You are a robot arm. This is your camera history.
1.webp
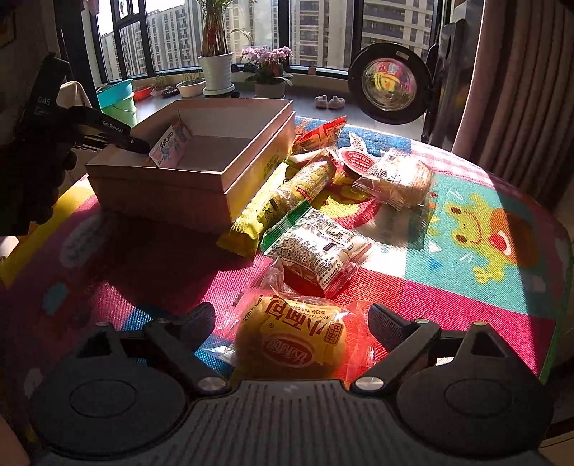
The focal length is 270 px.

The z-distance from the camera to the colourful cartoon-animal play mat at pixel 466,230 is 24.8cm.
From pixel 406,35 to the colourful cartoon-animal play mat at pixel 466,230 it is 224.4cm.
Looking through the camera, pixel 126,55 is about 254.0cm away.
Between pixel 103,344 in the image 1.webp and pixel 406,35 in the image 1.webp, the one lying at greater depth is pixel 406,35 in the image 1.webp.
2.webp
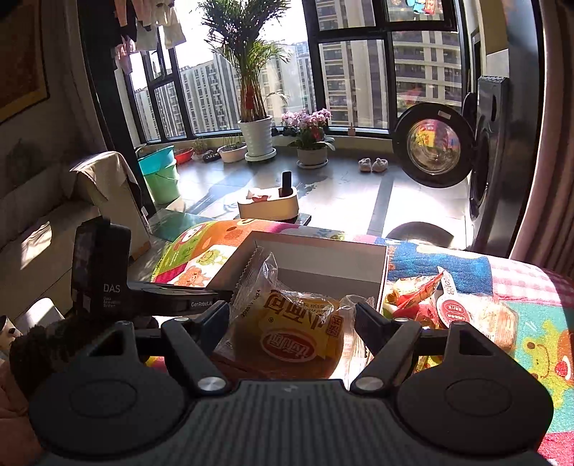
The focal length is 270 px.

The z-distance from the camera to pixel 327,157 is 233.7cm.
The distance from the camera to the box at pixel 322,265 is 37.5cm.
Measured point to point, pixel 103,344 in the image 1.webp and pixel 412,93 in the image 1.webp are 160.3cm apart.
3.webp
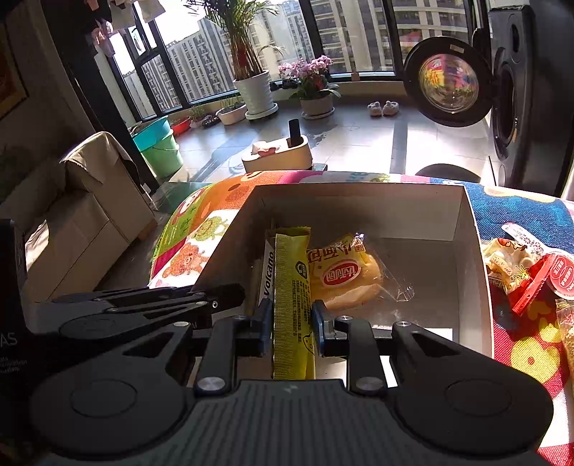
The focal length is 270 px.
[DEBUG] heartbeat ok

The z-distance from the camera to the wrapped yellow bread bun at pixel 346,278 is 19.6cm.
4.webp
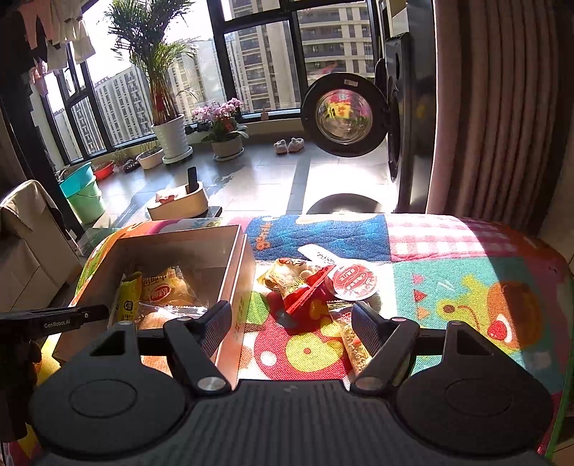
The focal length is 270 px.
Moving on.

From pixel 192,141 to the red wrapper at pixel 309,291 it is 258.0cm.
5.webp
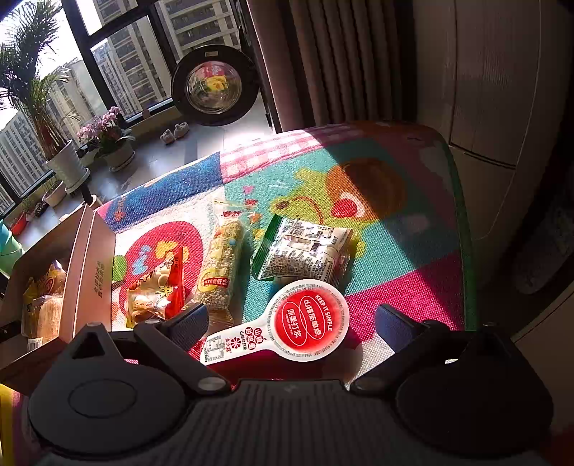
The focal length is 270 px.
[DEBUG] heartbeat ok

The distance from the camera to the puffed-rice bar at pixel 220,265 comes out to 21.4cm.
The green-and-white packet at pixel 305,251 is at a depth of 20.8cm.
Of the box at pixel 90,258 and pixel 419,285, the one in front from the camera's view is pixel 419,285.
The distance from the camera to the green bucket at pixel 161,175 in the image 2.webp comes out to 193.7cm.
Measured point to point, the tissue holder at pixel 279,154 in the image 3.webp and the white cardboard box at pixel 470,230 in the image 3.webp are 77.6cm apart.
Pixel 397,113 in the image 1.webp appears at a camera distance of 131.5cm.
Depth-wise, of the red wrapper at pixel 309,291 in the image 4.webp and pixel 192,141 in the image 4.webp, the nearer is the red wrapper at pixel 309,291 in the image 4.webp.
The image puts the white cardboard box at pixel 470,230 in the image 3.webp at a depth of 16.7cm.
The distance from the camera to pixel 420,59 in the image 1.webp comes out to 103.5cm.
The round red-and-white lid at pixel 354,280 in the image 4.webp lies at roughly 28.2cm from the camera.
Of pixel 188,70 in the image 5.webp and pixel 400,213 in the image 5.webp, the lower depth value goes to pixel 400,213 in the image 5.webp.
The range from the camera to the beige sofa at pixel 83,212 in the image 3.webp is 98.8cm.
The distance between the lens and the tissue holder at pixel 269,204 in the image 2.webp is 102.9cm.
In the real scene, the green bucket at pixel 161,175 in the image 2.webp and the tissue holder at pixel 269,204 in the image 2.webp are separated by 138.1cm, point to point.
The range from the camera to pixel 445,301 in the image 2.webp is 28.7cm.
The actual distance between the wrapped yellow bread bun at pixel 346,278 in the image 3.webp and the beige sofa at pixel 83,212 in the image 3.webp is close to 131.7cm.
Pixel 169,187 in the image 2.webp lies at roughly 203.7cm from the camera.
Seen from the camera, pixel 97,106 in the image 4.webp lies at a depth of 237.1cm.
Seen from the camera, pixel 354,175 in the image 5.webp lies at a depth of 27.2cm.
